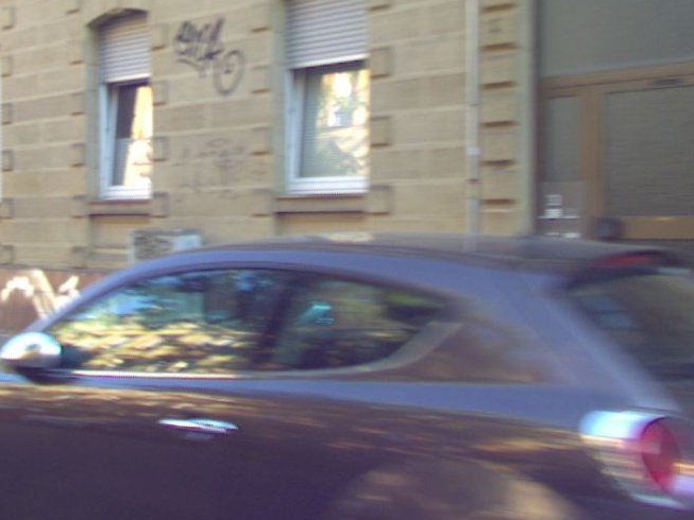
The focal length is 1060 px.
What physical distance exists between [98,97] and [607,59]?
5652 millimetres

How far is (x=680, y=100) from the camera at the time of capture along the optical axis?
7.98 metres

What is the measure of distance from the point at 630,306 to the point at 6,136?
438 inches

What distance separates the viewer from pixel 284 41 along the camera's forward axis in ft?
33.6

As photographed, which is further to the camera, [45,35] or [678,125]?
[45,35]

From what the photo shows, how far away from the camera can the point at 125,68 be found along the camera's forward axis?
38.4ft

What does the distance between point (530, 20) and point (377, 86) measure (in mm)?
1487

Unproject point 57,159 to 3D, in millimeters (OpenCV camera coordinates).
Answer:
(-3421, -1155, 12191)

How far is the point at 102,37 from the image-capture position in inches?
470

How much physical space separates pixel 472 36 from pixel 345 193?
76.0 inches

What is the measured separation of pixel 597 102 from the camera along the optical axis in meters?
8.34

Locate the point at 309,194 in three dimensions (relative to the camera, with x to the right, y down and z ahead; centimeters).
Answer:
(-37, -61, 1024)

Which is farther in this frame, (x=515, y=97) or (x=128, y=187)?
(x=128, y=187)

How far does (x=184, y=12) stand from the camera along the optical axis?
1083cm

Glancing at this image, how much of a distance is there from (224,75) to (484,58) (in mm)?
2904

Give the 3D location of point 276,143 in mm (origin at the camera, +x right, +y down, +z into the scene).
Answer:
(-682, -1086, 10171)

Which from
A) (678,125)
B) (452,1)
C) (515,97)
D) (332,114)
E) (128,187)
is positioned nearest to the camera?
(678,125)

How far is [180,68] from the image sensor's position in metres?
10.9

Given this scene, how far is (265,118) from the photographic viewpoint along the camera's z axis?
1023cm

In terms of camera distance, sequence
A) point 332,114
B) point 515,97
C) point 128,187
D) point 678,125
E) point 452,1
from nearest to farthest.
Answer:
point 678,125 → point 515,97 → point 452,1 → point 332,114 → point 128,187

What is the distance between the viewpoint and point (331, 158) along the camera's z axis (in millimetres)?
10285

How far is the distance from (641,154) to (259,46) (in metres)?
3.81

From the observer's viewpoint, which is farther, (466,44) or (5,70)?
(5,70)
